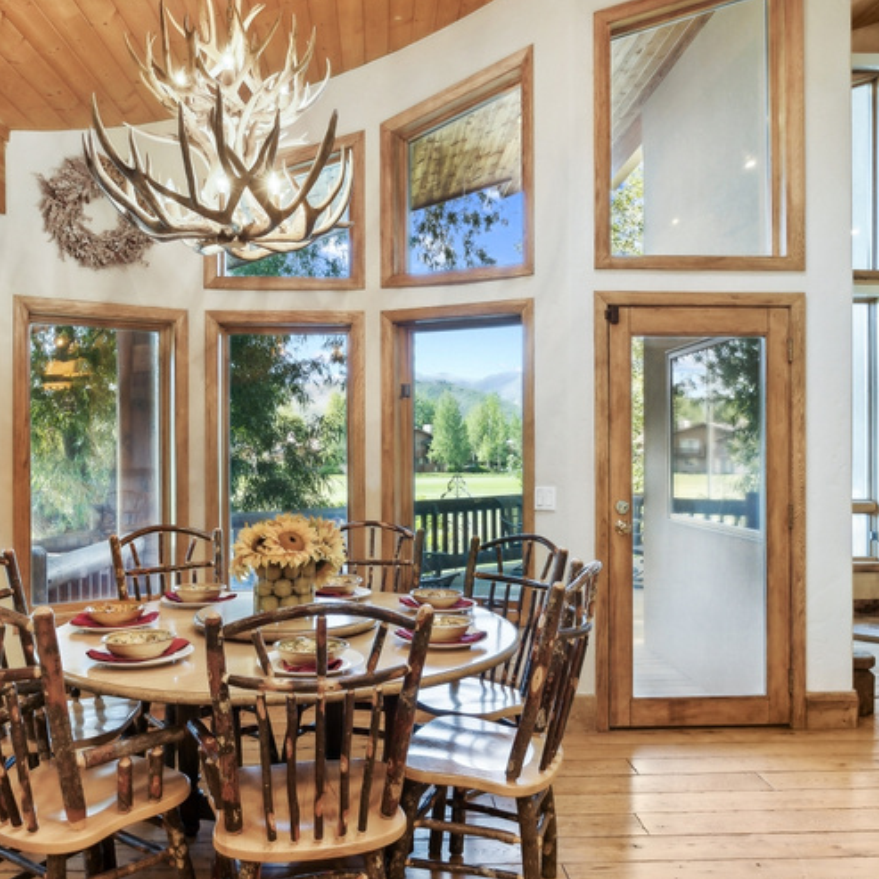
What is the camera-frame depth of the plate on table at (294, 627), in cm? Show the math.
Edge pixels: (231, 637), (373, 627)
True span across the view ~ 41.3 cm
Span in pixels = sqrt((373 - 231)**2 + (637 - 627)**2) = 142 px
Focal length ~ 900 px
Depth = focal length * true span / span in pixels = 900 * 41.3 / 142 = 261.8 cm
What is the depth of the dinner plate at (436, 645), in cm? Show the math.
Edge pixels: (396, 635), (487, 637)
True span across the view ~ 25.1 cm
Span in pixels = sqrt((487 - 396)**2 + (637 - 635)**2) = 91 px
Depth = focal length * true span / span in pixels = 900 * 25.1 / 91 = 248.2 cm
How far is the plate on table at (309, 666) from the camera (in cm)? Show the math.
Edge pixels: (271, 668), (346, 667)
True span across the view ~ 18.0 cm
Span in pixels = sqrt((346 - 271)**2 + (668 - 667)**2) = 75 px
Depth = focal length * true span / span in pixels = 900 * 18.0 / 75 = 216.0 cm
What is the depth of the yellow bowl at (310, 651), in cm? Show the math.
Edge pixels: (274, 646), (347, 646)
True span across the view ~ 18.2 cm
Span in pixels = 347 - 274 = 73 px
Depth = focal length * true span / span in pixels = 900 * 18.2 / 73 = 224.4 cm
